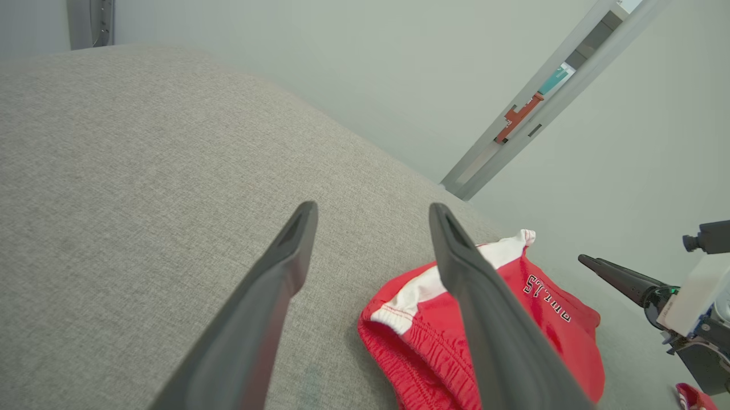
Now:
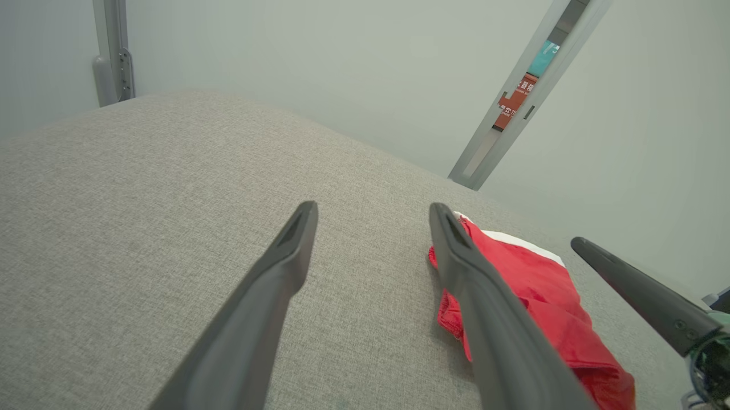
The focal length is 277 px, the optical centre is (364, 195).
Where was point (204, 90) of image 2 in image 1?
[190, 49]
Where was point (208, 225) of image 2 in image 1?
[168, 225]
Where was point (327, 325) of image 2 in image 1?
[301, 370]
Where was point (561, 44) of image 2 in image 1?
[578, 68]
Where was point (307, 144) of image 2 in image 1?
[301, 132]
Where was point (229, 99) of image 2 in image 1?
[217, 65]
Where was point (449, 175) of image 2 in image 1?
[442, 181]
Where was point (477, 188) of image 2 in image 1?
[468, 197]
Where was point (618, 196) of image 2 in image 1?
[602, 227]
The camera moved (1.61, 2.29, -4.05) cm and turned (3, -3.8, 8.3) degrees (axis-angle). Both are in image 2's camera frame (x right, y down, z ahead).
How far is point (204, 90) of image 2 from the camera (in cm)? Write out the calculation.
Match in image 1: (190, 49)
Lens distortion: small
Without the rotation = (190, 49) rotated by (-3, 3.8, -8.3) degrees = (201, 96)
Disparity in y = 96 − 90 = 6 px, too small to triangulate
Depth by eye ≈ 45.4 cm
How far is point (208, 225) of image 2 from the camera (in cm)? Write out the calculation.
Match in image 1: (168, 225)
Lens distortion: small
Without the rotation = (168, 225) rotated by (-3, 3.8, -8.3) degrees = (200, 264)
Disparity in y = 264 − 225 = 39 px
Pixels from centre = 264 − 195 = 69 px
Depth = (focal length × move down − pixels from centre × move ahead) / disparity = (277 × 2.29 − 69 × (-4.05)) / 39 = (634.33 − (-279.45)) / 39 = 913.78 / 39 = 23.4 cm
